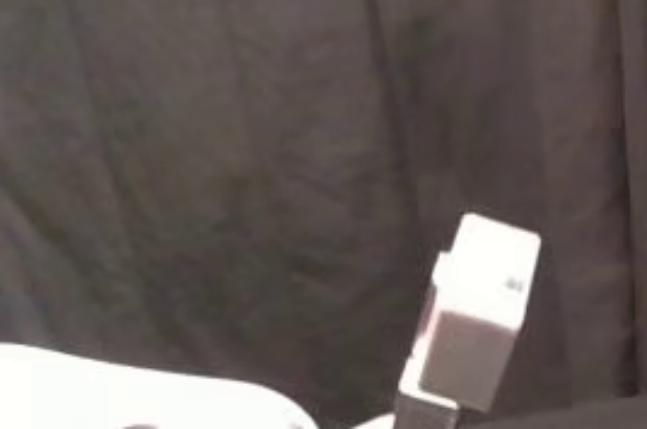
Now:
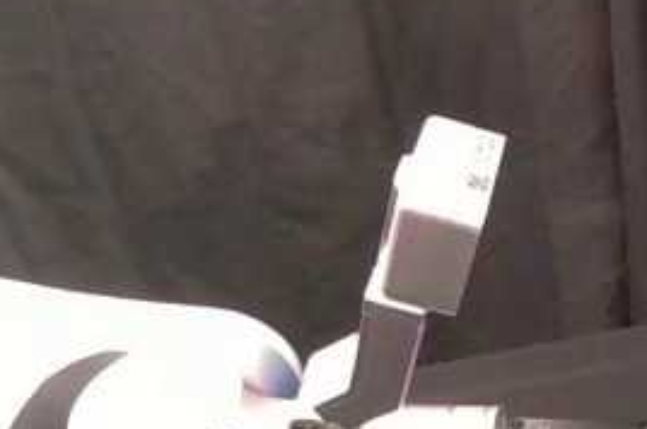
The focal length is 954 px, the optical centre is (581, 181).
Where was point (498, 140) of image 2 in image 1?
[532, 240]
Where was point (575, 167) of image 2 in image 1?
[587, 229]
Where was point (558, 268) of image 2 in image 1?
[567, 329]
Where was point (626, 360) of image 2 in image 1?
out of view
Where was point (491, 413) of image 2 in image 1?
out of view
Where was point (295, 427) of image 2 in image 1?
out of view
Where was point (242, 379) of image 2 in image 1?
out of view
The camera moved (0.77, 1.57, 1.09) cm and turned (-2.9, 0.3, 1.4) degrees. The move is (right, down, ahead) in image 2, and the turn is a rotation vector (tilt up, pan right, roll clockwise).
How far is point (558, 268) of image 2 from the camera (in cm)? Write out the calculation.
In image 1: (567, 329)
Lens distortion: small
Without the rotation = (567, 329) rotated by (2.9, -0.3, -1.4) degrees = (565, 280)
Shift in y = 280 - 268 = 12 px
Pixels from centre = 280 - 181 = 99 px
Depth = (focal length * move down - pixels from centre * move ahead) / shift = (954 * 1.57 - 99 * 1.09) / 12 = (1497.78 - 107.91) / 12 = 1389.87 / 12 = 115.8 cm
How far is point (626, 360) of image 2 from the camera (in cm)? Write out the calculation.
In image 1: out of view, so can't triangulate
Depth by eye ≈ 68.7 cm
